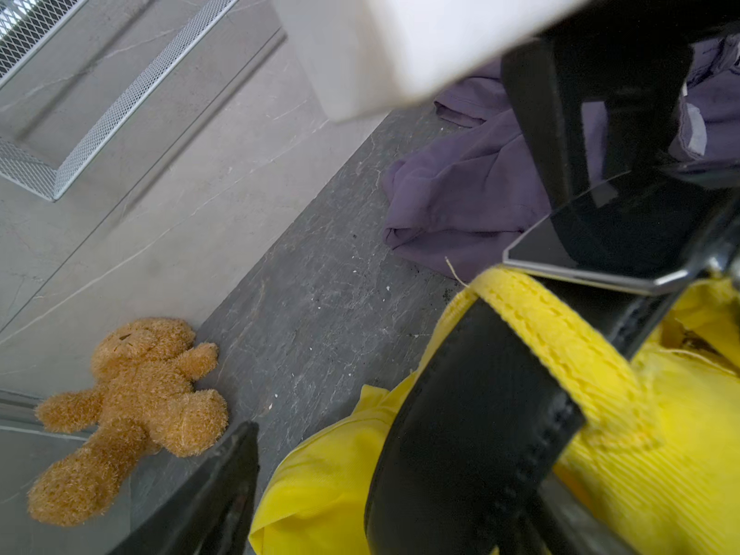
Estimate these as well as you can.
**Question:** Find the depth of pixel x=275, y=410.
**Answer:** Approximately 0.413 m.

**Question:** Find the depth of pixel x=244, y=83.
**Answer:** Approximately 0.489 m.

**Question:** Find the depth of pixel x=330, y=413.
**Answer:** Approximately 0.369 m.

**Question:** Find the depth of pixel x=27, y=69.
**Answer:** Approximately 0.367 m.

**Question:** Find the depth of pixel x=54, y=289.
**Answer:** Approximately 0.478 m.

